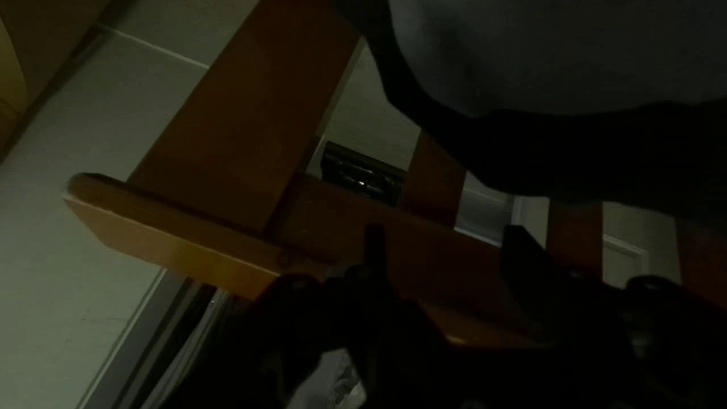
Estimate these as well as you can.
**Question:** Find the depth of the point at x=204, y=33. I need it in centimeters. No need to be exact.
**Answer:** 125 centimeters

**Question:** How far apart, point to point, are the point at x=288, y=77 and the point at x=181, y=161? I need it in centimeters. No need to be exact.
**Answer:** 9 centimeters

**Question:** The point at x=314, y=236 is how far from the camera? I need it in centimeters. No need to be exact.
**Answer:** 22 centimeters

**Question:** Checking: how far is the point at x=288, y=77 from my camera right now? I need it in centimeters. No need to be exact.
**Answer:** 27 centimeters

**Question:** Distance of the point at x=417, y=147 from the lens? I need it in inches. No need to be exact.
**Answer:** 12 inches

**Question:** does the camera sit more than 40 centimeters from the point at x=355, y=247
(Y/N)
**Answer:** N

